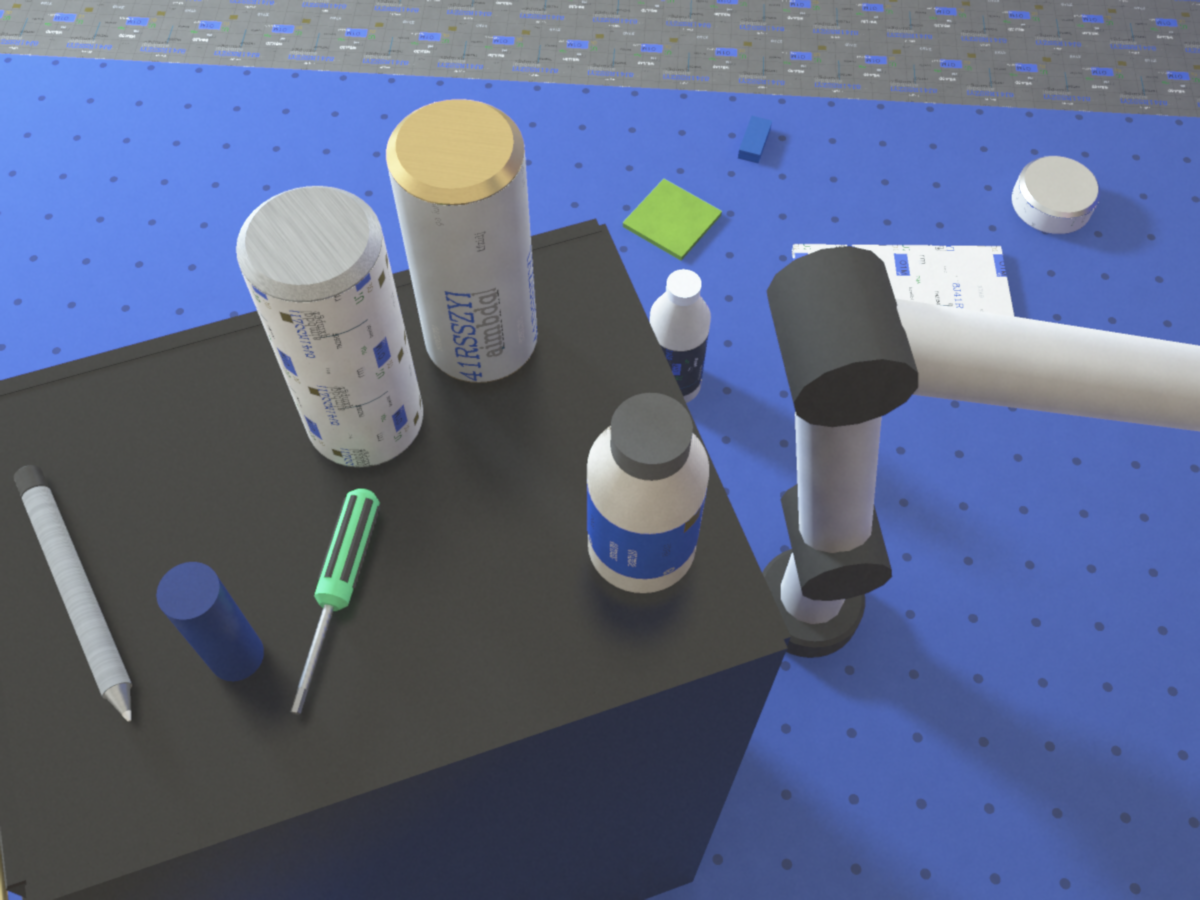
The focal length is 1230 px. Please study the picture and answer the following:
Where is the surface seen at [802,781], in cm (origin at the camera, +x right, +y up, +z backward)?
(17.0, -27.8, -103.5)

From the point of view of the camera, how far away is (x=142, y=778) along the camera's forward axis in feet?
1.60

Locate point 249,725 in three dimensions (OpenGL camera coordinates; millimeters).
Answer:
(-141, -111, -497)

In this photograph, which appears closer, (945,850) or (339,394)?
(339,394)

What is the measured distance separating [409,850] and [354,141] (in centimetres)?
96.9

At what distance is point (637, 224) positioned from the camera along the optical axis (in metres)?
1.31

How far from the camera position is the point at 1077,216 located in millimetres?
1289

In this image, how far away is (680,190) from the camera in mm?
1334

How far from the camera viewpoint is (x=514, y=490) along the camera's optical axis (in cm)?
54.9

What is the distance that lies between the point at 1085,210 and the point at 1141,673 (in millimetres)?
494

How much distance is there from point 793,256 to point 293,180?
1.798ft

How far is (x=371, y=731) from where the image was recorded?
0.50 m

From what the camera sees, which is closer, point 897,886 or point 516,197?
point 516,197

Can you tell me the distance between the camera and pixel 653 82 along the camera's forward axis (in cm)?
244.4

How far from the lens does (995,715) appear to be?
106.3 cm

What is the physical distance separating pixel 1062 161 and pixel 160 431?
1.07 m

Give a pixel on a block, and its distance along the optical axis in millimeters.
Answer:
[754, 139], 1361 millimeters
